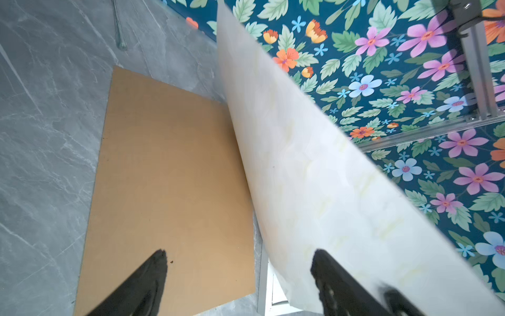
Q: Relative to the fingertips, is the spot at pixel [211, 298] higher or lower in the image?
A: lower
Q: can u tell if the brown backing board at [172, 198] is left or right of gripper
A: left
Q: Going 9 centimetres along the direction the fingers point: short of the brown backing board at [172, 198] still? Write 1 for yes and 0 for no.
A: 1
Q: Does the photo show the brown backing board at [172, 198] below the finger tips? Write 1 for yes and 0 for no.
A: 0
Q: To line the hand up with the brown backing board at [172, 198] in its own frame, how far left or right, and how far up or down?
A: 12.7 centimetres to the left and 11.7 centimetres down
